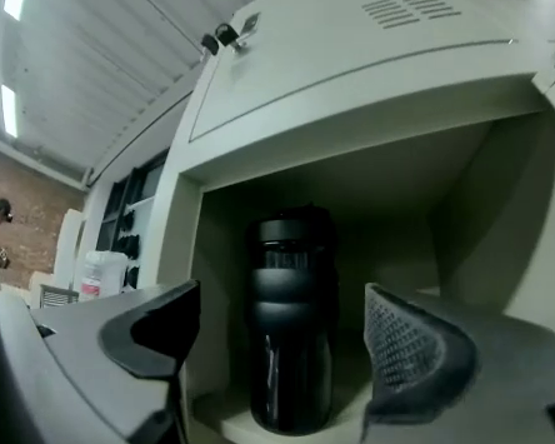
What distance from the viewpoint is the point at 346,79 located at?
8.9 cm

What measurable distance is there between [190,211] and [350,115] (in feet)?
0.444

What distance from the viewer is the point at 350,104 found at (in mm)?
84

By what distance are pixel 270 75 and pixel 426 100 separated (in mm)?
116

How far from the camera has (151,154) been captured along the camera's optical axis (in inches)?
84.82

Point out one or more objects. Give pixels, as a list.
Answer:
- open locker (386, 223)
- shelf (286, 442)

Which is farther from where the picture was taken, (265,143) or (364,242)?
(364,242)

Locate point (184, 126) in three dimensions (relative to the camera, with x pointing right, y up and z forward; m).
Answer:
(-0.098, 0.096, 0.169)

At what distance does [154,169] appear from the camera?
2.316m

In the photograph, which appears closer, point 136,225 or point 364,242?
point 364,242

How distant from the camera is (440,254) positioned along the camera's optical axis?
0.332 m

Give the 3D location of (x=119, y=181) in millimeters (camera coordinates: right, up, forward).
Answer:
(-2946, 641, 2859)

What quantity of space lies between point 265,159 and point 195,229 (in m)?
0.081

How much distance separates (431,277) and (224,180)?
0.465 m

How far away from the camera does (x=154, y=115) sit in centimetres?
164.1

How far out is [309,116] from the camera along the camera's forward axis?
0.095 m

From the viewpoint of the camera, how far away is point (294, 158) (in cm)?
12.0

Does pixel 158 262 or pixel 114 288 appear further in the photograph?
pixel 114 288
